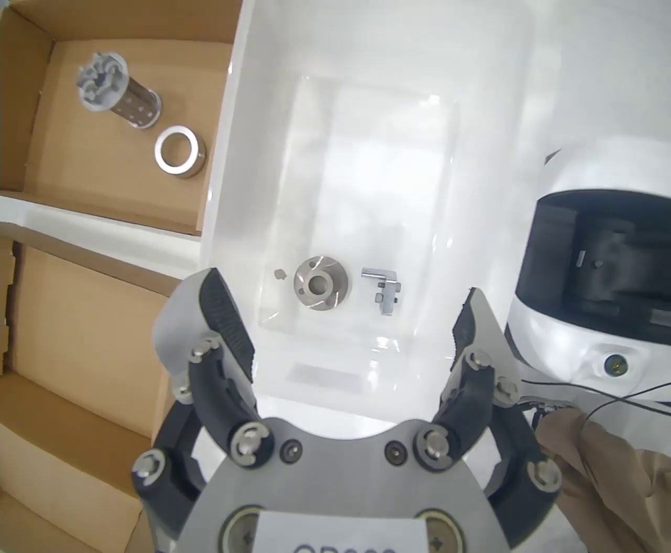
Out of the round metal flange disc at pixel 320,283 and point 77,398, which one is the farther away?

point 77,398

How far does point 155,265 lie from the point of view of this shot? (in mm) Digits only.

275

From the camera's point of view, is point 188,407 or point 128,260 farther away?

point 128,260

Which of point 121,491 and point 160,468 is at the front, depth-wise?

point 160,468

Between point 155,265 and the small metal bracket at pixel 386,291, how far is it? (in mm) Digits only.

257

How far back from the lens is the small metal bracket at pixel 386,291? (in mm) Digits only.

251

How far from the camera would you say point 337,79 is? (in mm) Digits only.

240

